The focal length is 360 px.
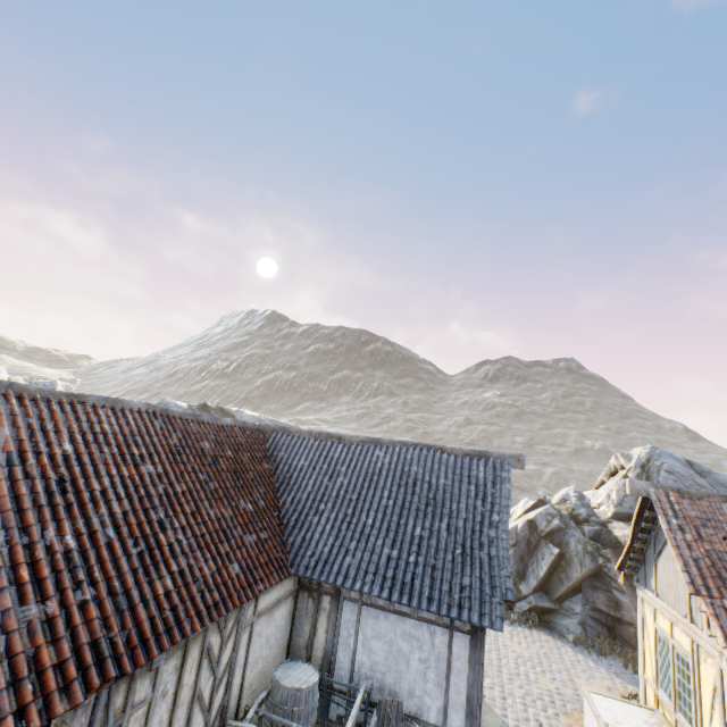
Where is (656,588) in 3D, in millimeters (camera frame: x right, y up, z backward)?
(7374, -5685, -9164)

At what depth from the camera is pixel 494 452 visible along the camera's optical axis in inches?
372

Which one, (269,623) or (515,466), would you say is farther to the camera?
(515,466)

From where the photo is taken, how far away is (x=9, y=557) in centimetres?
400

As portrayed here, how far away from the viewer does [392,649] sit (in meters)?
7.70

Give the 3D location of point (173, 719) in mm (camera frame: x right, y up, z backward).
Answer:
(-2619, -4902, -5004)

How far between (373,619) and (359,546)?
5.08ft

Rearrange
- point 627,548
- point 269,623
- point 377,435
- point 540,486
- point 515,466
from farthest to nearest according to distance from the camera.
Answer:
1. point 377,435
2. point 540,486
3. point 627,548
4. point 515,466
5. point 269,623

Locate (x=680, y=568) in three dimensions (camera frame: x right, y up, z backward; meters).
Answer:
(6.47, -4.18, -7.41)

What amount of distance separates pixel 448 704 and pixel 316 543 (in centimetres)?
397

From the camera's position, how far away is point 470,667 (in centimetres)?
720

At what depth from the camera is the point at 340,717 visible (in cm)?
762

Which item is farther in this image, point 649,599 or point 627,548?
point 627,548

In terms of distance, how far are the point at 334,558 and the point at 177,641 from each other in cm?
366

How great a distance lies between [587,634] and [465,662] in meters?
8.93

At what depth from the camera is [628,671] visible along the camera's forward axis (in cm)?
1153

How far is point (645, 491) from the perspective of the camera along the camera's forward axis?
8969mm

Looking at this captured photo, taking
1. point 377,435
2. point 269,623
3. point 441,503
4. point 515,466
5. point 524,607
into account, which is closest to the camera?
point 269,623

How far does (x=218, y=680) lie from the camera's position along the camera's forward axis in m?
5.94

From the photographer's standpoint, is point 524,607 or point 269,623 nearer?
point 269,623

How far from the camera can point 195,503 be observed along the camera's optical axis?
6875mm

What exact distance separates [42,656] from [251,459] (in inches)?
240

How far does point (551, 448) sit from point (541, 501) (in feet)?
188
